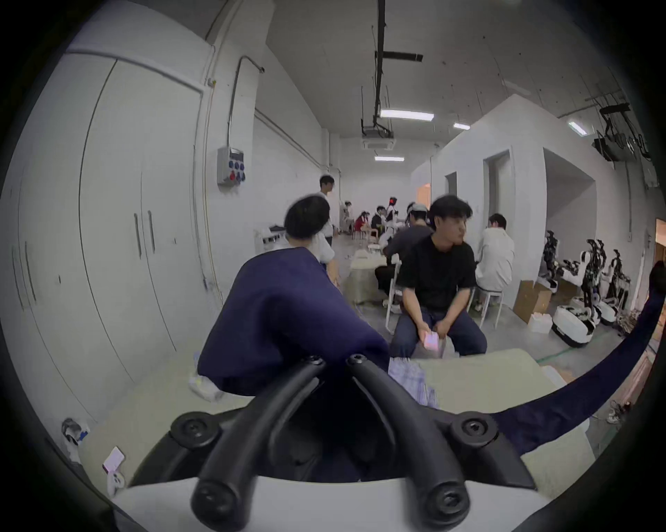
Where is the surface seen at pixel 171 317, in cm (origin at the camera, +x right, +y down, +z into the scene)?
(-117.2, 37.2, 109.2)

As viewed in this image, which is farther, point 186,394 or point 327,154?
point 327,154

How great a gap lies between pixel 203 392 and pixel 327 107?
8.399m

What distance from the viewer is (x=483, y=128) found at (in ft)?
7.338

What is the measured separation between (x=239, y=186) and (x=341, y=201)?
24.099 ft

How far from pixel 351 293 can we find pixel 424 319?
1.422m

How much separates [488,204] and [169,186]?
4.377 m

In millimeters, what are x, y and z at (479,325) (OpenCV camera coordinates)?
(1643, 654, 1750)

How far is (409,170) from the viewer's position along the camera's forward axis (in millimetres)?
7672

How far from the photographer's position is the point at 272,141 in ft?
12.249

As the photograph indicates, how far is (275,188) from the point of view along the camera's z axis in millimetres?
4191

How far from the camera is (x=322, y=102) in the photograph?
5468mm

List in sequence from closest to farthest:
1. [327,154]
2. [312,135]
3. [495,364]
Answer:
1. [495,364]
2. [312,135]
3. [327,154]

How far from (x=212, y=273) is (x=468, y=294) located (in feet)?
6.577

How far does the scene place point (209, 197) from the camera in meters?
1.462

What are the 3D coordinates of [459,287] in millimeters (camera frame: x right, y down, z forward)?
(773, 131, 1049)

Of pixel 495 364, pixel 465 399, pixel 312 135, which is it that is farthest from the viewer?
pixel 312 135

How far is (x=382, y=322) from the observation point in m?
2.085

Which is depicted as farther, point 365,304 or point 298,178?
point 298,178

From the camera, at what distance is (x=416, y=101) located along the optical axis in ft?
16.145

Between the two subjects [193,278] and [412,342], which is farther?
[193,278]

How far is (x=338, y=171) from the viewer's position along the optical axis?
833.6 centimetres

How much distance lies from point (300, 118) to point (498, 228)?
6.278 meters
